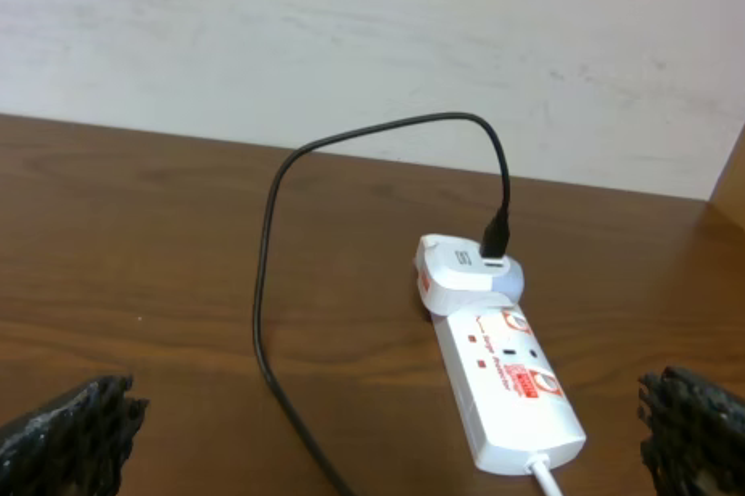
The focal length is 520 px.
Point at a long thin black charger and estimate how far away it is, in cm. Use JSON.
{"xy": [496, 234], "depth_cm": 35.3}
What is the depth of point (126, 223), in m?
0.425
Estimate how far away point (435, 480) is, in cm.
26.5
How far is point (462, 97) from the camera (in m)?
0.590
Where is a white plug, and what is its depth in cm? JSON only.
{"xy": [523, 432], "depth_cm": 26.8}
